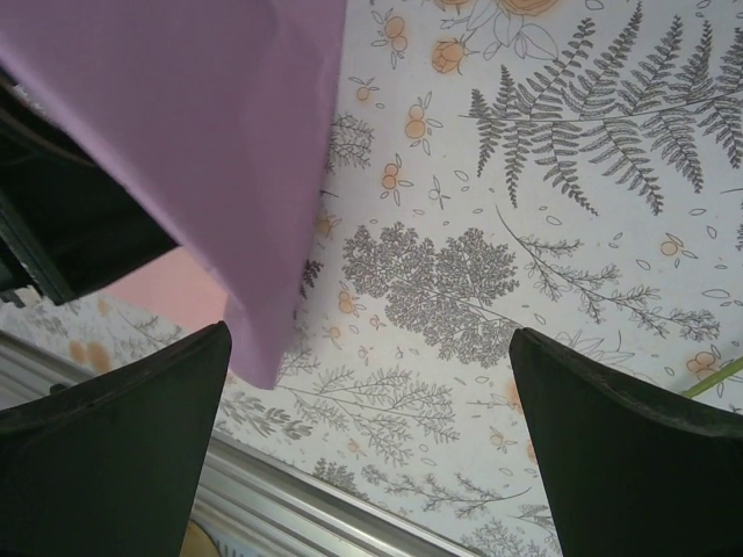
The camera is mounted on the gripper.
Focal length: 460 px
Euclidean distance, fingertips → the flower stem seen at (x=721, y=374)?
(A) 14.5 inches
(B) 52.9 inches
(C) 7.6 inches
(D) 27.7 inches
(C) 7.6 inches

